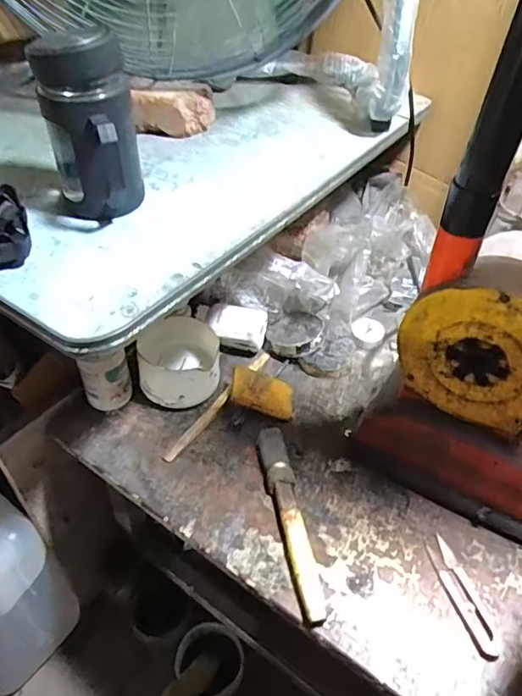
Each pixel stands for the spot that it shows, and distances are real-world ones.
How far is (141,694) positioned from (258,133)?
74.8 cm

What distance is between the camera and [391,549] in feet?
1.544

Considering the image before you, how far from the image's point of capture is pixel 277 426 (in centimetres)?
55.5

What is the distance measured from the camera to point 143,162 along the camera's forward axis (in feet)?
1.887

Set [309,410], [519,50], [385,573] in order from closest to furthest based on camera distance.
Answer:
[519,50]
[385,573]
[309,410]

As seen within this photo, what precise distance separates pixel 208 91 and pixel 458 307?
0.426 m

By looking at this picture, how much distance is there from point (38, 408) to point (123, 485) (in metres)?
0.127

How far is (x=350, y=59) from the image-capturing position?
0.730 meters

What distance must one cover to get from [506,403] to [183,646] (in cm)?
54.5

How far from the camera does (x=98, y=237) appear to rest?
1.565ft

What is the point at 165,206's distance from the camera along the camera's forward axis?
52.0 centimetres

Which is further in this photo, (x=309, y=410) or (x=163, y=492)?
(x=309, y=410)

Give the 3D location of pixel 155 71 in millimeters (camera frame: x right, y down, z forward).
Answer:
(-126, -331, 619)

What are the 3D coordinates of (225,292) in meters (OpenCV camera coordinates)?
(-0.044, -0.069, 0.644)

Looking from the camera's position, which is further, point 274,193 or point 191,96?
point 191,96

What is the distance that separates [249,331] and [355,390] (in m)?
0.142

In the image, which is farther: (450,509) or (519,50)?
(450,509)

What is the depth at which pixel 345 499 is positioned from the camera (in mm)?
505

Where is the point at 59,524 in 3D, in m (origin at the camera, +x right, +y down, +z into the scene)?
(-0.244, 0.215, 0.629)

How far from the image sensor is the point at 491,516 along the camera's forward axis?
47.8 centimetres

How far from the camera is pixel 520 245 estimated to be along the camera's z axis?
0.446 metres

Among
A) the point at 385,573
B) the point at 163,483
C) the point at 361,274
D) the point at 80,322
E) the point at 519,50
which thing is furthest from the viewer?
the point at 361,274

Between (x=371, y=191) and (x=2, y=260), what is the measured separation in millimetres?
538
